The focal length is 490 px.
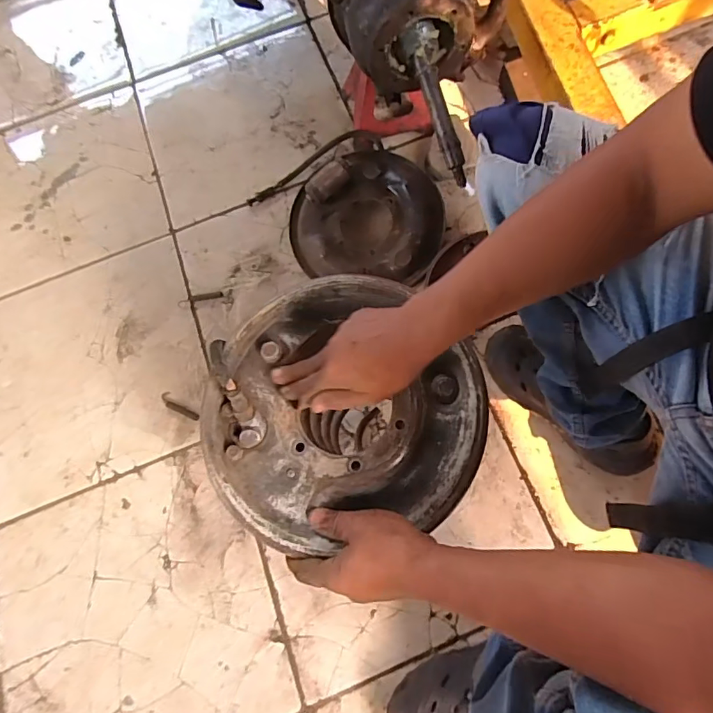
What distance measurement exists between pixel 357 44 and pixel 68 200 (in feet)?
2.264

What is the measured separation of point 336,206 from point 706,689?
0.793m

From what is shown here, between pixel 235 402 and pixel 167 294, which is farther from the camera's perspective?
pixel 167 294

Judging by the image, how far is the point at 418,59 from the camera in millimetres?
611

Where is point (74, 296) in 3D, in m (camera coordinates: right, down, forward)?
(-0.501, -0.114, 0.937)

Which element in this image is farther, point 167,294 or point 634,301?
point 167,294

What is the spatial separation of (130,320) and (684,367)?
0.854 meters

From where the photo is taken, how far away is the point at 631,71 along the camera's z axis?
2.901 feet

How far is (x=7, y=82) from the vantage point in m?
1.113

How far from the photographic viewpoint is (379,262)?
2.718 feet

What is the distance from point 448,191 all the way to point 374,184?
5.60 inches

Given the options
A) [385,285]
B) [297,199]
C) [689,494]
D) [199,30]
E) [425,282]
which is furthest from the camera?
[199,30]

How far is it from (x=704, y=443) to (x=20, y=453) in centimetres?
96.2

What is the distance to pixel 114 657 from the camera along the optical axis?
2.499 feet

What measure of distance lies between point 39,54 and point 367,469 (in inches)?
48.55

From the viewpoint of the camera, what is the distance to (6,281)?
967mm

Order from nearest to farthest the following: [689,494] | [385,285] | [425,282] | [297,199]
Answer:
1. [689,494]
2. [385,285]
3. [425,282]
4. [297,199]

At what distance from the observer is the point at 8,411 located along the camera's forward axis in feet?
2.917

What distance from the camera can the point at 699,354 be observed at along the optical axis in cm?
39.0

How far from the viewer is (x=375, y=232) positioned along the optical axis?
35.27 inches

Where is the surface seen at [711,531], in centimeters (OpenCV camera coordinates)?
(27.3, 13.3, 35.1)

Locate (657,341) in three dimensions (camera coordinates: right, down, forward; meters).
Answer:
(0.275, -0.014, 0.412)

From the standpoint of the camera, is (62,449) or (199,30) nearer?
(62,449)
